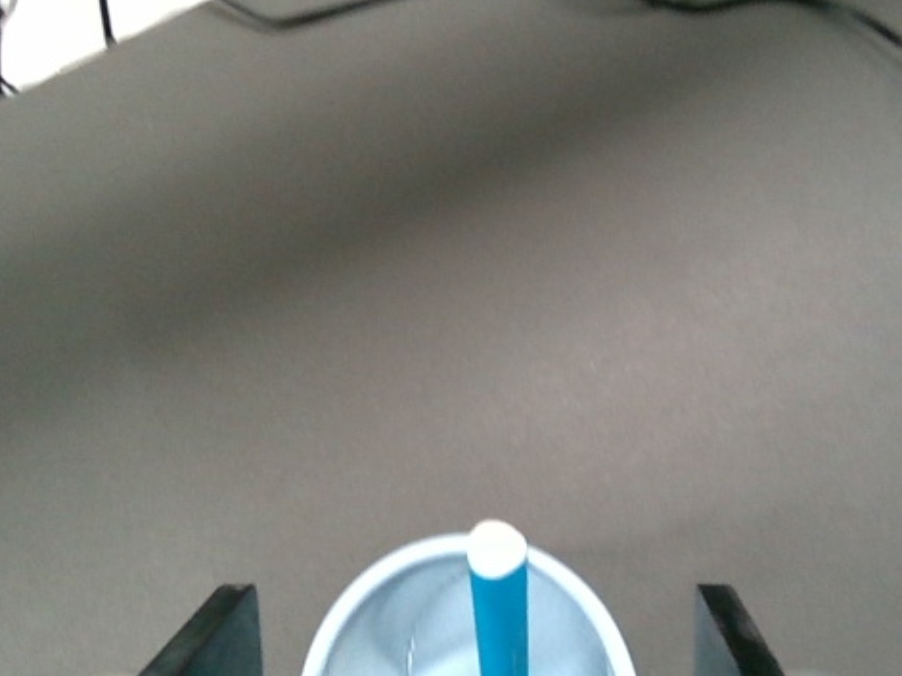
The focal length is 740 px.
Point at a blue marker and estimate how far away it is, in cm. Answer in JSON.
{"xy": [495, 542], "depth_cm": 17.6}
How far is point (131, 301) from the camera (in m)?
0.36
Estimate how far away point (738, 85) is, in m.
0.35
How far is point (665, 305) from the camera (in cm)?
32.1
